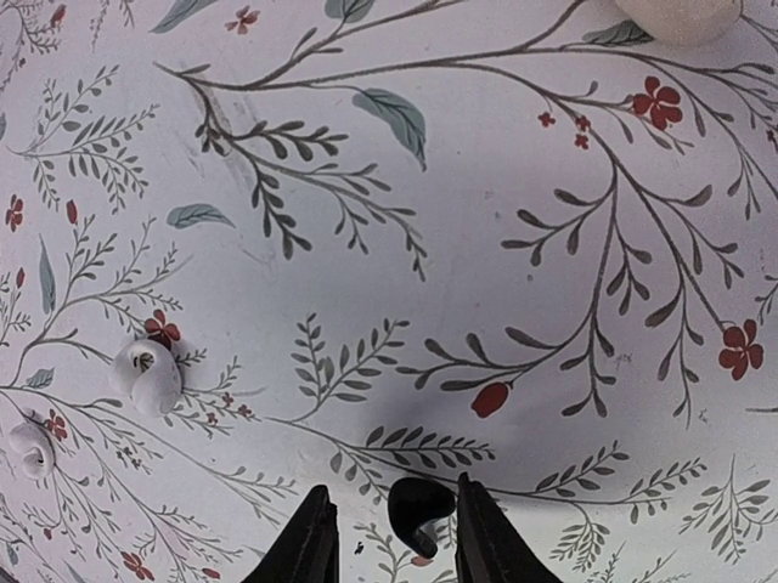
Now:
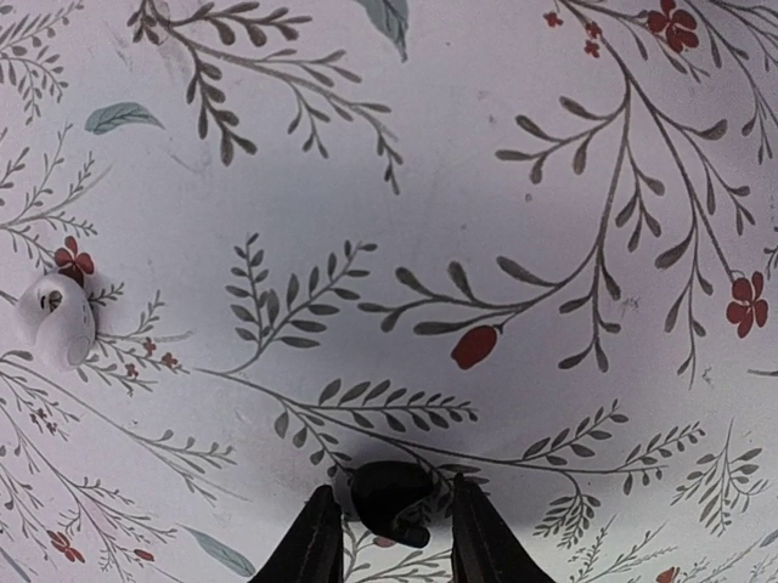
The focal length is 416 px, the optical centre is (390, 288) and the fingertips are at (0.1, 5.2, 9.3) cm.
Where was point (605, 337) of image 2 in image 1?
[603, 387]
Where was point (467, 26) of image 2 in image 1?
[474, 135]
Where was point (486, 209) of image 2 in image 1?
[495, 289]
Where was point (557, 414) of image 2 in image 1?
[563, 453]
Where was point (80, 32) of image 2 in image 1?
[154, 138]
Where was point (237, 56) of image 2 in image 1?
[290, 169]
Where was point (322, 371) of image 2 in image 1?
[369, 420]
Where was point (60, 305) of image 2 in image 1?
[152, 365]
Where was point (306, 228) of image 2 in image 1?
[354, 309]
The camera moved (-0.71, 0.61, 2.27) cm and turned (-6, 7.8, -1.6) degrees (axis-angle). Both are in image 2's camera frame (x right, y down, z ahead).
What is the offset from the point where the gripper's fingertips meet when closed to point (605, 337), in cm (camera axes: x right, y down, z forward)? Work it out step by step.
Match in image 1: (603, 387)
Lens distortion: large, but it mostly cancels out here
With the camera's turn undone = (603, 387) rotated by (6, -7.8, 1.6) degrees = (531, 342)
Disparity in x = 531 − 605 = -74 px
Pixels from centre = 531 − 390 = 141 px
Depth = (focal length × move right − pixels from centre × move ahead) ÷ disparity = (416 × (-0.71) − 141 × 2.27) ÷ (-74) = (-295.36 − 320.07) ÷ (-74) = -615.43 ÷ (-74) = 8.3 cm
Right of the camera ≈ 4.8 cm
Down from the camera ≈ 1.1 cm
Offset = (right, down, depth) − fingertips = (4.8, 1.1, 8.3) − (0.1, 5.2, 9.3) = (4.7, -4.1, -1.0) cm
Would closing now pinch that exact spot? no
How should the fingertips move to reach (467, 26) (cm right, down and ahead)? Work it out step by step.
Match in image 1: (474, 135)
Lens distortion: too large to triangulate
Depth by eye ≈ 7.4 cm
Right of the camera ≈ 1.6 cm
Down from the camera ≈ -5.5 cm
Offset = (right, down, depth) − fingertips = (1.6, -5.5, 7.4) − (0.1, 5.2, 9.3) = (1.5, -10.7, -1.9) cm
Would closing now pinch that exact spot? no
